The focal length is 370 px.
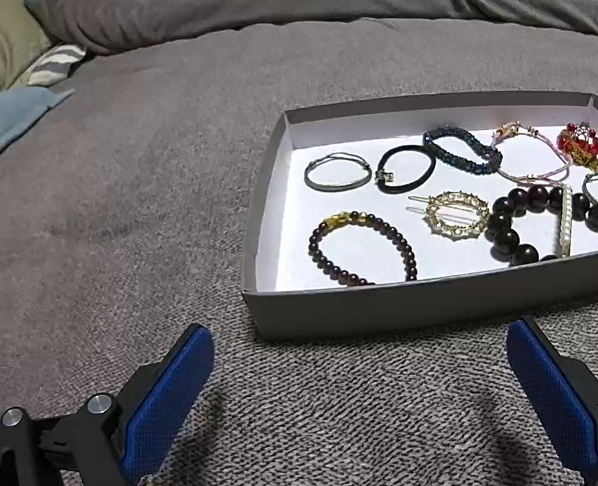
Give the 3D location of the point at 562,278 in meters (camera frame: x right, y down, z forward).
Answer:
(0.113, 0.017, 0.128)

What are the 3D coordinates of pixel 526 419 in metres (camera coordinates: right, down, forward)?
(0.084, 0.071, 0.109)

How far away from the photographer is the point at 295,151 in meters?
0.29

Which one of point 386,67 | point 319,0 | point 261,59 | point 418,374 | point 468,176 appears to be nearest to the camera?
point 418,374

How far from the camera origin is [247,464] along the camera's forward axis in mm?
117

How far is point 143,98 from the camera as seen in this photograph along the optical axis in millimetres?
465

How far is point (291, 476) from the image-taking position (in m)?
0.11

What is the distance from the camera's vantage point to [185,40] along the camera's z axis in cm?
69.0

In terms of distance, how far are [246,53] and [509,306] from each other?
0.55 meters

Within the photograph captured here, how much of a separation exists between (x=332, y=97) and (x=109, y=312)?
0.959 feet

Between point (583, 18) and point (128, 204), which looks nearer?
point (128, 204)

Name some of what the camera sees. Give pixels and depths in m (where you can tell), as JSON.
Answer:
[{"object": "gray tray", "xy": [480, 299], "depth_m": 0.136}, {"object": "pearl hair clip", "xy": [565, 221], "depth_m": 0.161}, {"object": "large dark bead bracelet", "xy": [515, 221]}]

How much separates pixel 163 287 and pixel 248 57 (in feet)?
1.48

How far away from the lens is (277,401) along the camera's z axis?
0.448ft

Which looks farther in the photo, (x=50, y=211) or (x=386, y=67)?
(x=386, y=67)

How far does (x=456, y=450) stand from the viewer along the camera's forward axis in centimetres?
10.8

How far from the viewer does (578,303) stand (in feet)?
0.46

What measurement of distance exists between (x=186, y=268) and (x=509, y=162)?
23.4 cm
